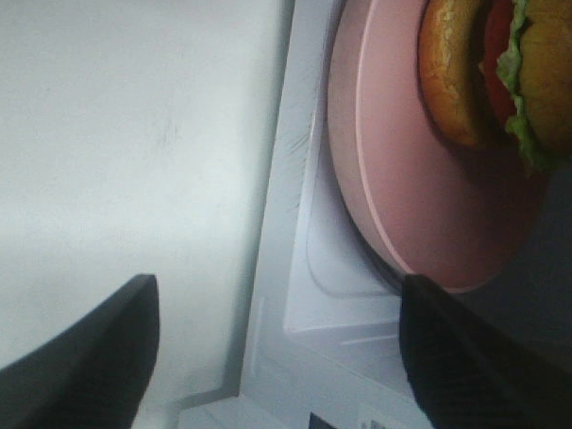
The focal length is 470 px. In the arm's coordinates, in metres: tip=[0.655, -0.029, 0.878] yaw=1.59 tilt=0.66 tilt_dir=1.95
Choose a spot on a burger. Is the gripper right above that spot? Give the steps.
Burger: pixel (509, 61)
Spot straight below the gripper: (115, 217)
Offset right in the picture ~ 0.161 m
Offset up in the picture ~ 0.076 m
Picture right, in the arm's axes = (cos(yaw), sin(yaw)) = (cos(1.59), sin(1.59)) = (-0.019, 1.000)
Picture up, in the arm's axes = (-sin(yaw), cos(yaw)) = (-1.000, -0.019)
Move = offset right * picture right + offset up * picture up = 0.161 * (-0.019, 1.000) + 0.076 * (-1.000, -0.019) = (-0.079, 0.160) m
Goal = tip + move = (0.655, -0.029) + (-0.079, 0.160) = (0.576, 0.131) m
Length of the move = sqrt((-0.079)**2 + 0.160**2) = 0.178 m
Lined up (within 0.02 m)? 0.178 >= 0.02, so no
